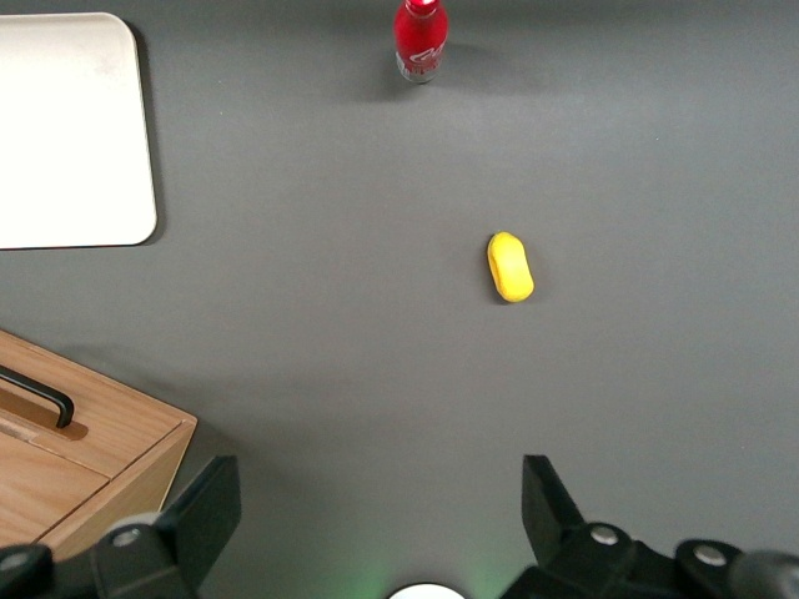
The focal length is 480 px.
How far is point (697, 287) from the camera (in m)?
0.608
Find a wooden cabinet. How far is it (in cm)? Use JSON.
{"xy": [75, 467], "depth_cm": 45.6}
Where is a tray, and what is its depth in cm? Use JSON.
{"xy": [70, 131], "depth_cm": 57.5}
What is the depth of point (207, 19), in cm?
55.6
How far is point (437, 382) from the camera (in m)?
0.628
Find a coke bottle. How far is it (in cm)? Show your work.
Pixel: (421, 38)
Opposite edges: (395, 41), (446, 41)
Span in pixels = 446 - 395 = 51 px
True span: about 4.8 cm
Depth = focal length * true span / span in pixels = 480 * 4.8 / 51 = 45.2 cm
